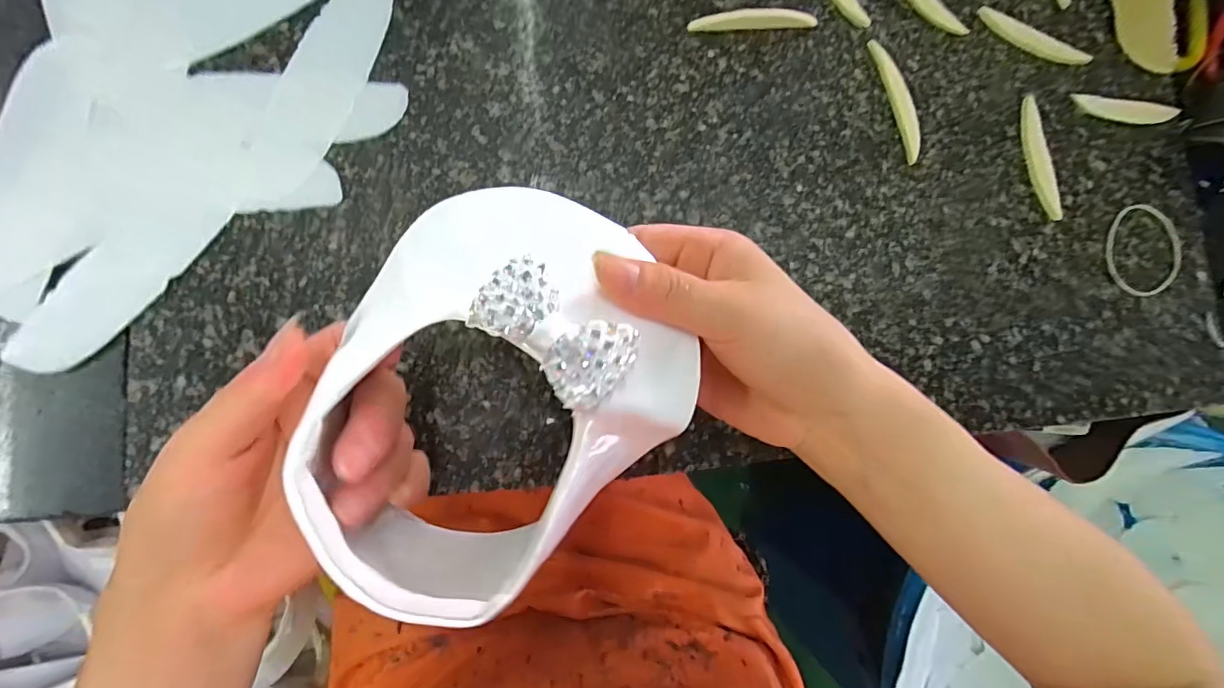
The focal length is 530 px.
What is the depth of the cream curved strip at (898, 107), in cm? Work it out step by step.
Edge pixels: (873, 39), (916, 161)
Actual size ≈ 8.1 cm
Size in the image = √((916 − 873)² + (161 − 39)²) = 129 px
Distance from the camera = focal length × actual size ÷ size in the image = 530 × 8.1 ÷ 129 = 33.3 cm
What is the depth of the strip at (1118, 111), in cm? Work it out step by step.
Edge pixels: (1070, 98), (1180, 112)
Actual size ≈ 7.2 cm
Size in the image = √((1180 − 1070)² + (112 − 98)²) = 111 px
Distance from the camera = focal length × actual size ÷ size in the image = 530 × 7.2 ÷ 111 = 34.4 cm
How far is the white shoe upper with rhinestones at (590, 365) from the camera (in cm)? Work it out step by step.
Edge pixels: (639, 242), (320, 564)
Actual size ≈ 17.1 cm
Size in the image = √((639 − 320)² + (564 − 242)²) = 453 px
Distance from the camera = focal length × actual size ÷ size in the image = 530 × 17.1 ÷ 453 = 20.0 cm
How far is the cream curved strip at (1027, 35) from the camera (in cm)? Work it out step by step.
Edge pixels: (976, 11), (1086, 64)
Actual size ≈ 7.8 cm
Size in the image = √((1086 − 976)² + (64 − 11)²) = 122 px
Distance from the camera = focal length × actual size ÷ size in the image = 530 × 7.8 ÷ 122 = 33.9 cm
